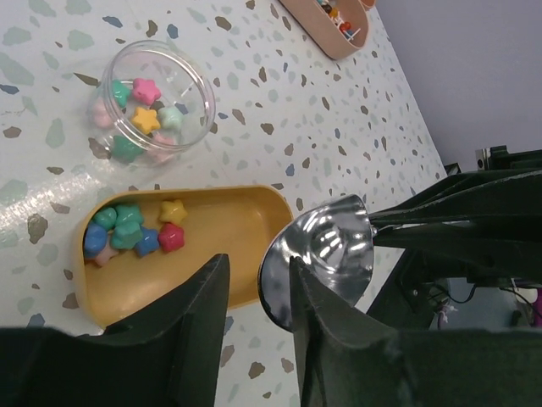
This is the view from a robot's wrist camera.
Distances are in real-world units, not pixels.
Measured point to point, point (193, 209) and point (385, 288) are 32.0 cm apart.
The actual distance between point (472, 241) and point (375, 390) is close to 18.2 cm.
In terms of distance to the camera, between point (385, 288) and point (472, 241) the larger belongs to point (385, 288).
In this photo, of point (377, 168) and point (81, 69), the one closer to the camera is point (81, 69).
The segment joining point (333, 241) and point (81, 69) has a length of 24.2 cm.
